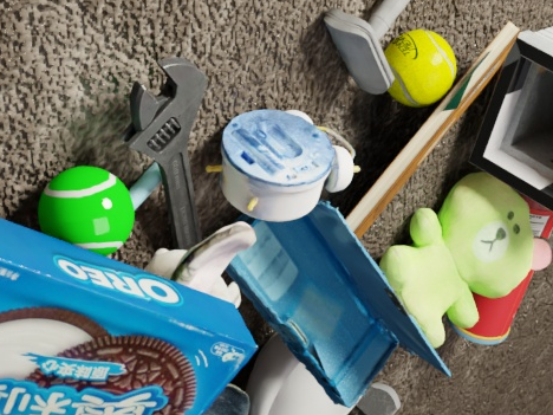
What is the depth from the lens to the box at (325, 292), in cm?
96.1
